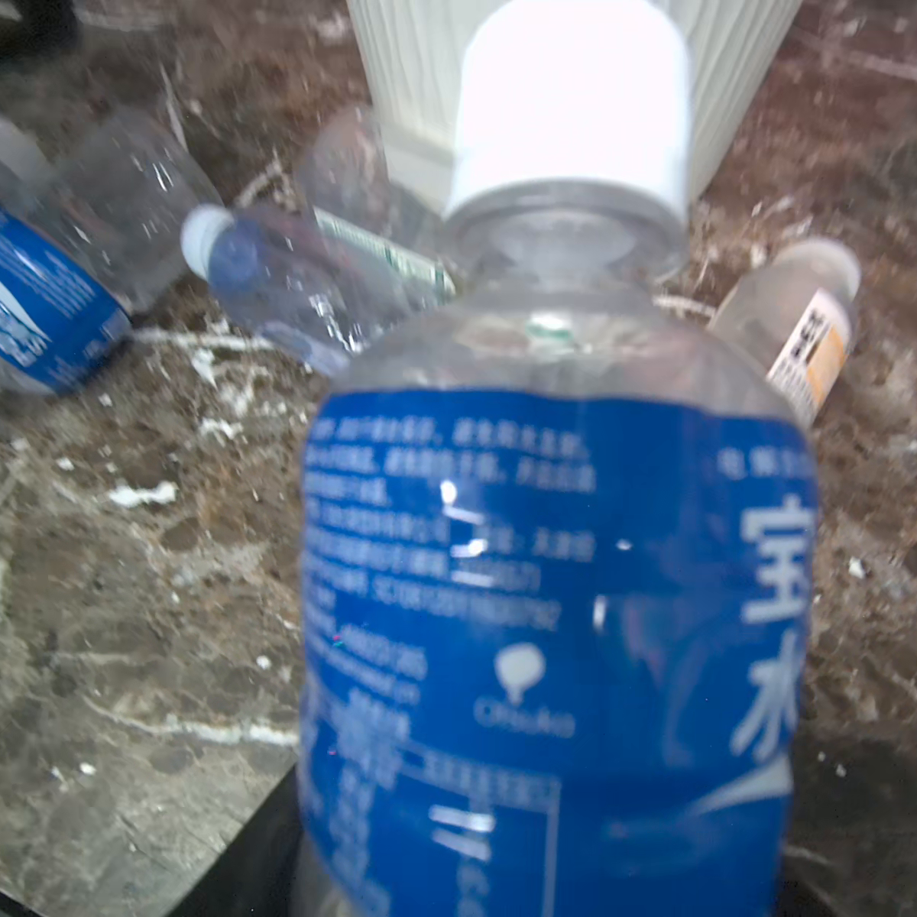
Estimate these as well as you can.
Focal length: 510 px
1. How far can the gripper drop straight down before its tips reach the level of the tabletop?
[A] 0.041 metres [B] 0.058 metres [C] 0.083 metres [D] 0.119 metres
[D] 0.119 metres
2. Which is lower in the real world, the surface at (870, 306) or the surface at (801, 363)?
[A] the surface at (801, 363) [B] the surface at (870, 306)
[B] the surface at (870, 306)
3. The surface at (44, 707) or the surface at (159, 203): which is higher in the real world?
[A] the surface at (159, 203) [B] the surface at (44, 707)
[A] the surface at (159, 203)
